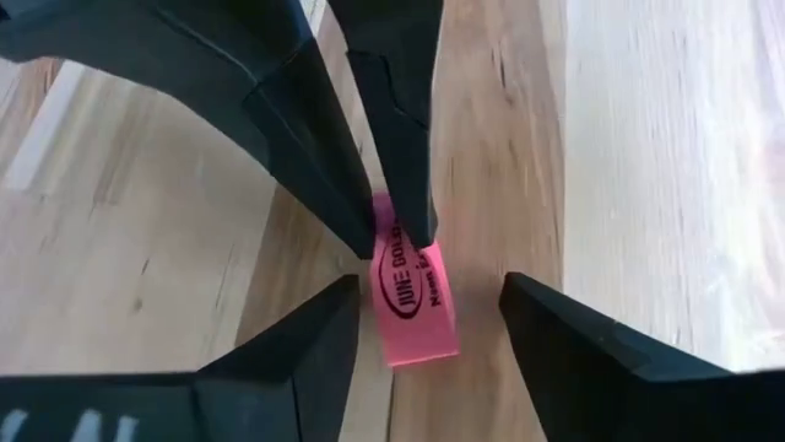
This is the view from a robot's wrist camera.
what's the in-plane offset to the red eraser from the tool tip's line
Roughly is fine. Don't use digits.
Eight millimetres left, two millimetres up
